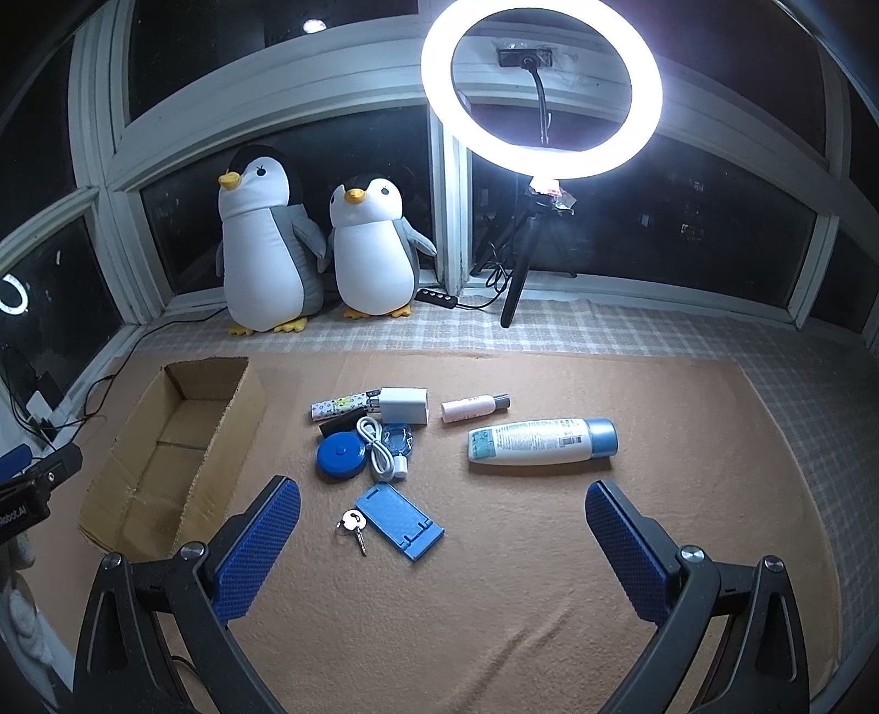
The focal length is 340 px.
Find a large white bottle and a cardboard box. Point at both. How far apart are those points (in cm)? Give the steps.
Large white bottle: at (548, 442), depth ~ 29.7 cm
Cardboard box: at (166, 481), depth ~ 28.4 cm
Gap across the image ~ 42.0 cm
Depth gap = 29.7 - 28.4 = 1.3 cm
Total distance = sqrt(gap across the image**2 + depth gap**2) = sqrt(42.0**2 + 1.3**2) = 42.0 cm
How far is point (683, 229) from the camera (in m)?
0.467
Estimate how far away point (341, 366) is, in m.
0.428
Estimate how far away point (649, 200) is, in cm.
44.6
